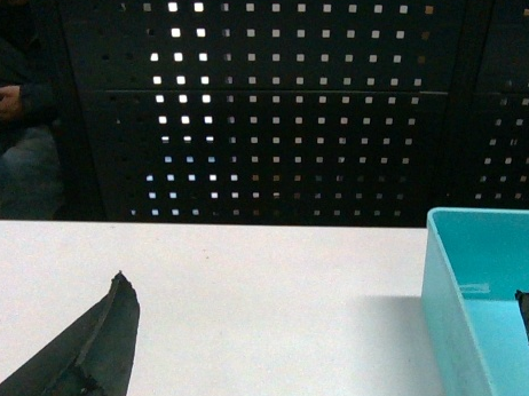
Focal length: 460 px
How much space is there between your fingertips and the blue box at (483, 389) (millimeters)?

207 millimeters.

